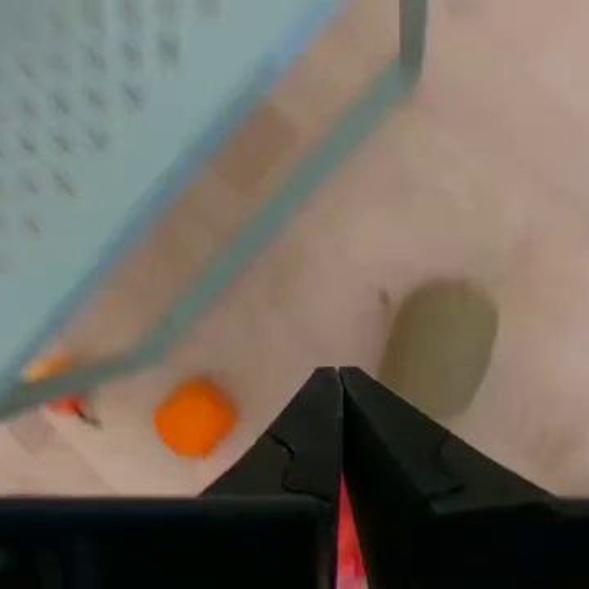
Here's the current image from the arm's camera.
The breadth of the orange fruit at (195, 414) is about four centimetres.
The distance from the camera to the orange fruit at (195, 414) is twenty-nine centimetres.
